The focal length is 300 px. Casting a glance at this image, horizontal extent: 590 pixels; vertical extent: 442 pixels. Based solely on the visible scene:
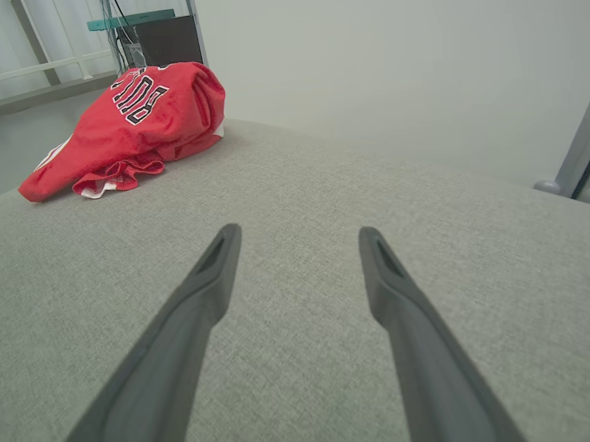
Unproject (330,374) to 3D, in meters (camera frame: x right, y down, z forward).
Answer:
(0.018, 0.078, 0.152)

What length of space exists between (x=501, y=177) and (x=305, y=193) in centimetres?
46.1

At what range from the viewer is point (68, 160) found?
34.0 cm

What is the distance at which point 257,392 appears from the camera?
0.493 ft

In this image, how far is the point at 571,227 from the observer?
0.23 metres

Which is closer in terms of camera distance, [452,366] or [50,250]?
[452,366]

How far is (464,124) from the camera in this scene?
1.795 ft

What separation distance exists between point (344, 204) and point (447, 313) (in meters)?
0.13

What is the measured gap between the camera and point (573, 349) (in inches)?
5.85

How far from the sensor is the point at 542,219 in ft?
0.80

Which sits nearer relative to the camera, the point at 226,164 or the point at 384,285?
the point at 384,285

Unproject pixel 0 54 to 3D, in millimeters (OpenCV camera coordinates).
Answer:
(-1925, -1091, 1886)

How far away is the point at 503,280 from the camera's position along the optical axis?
18.9 centimetres

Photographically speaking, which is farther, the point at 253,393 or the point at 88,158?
the point at 88,158

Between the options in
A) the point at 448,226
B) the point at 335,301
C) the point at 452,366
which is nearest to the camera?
the point at 452,366

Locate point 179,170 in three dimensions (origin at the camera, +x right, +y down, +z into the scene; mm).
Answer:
(-137, -60, 358)

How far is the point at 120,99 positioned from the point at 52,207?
0.533 feet

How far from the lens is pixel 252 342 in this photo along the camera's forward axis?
171 millimetres

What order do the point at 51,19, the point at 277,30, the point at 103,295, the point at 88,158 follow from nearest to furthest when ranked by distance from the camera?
the point at 103,295 → the point at 88,158 → the point at 277,30 → the point at 51,19

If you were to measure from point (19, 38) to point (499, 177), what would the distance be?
9.325 ft

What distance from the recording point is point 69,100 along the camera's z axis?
212.2cm

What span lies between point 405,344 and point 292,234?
0.580 ft

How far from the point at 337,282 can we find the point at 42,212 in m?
0.32
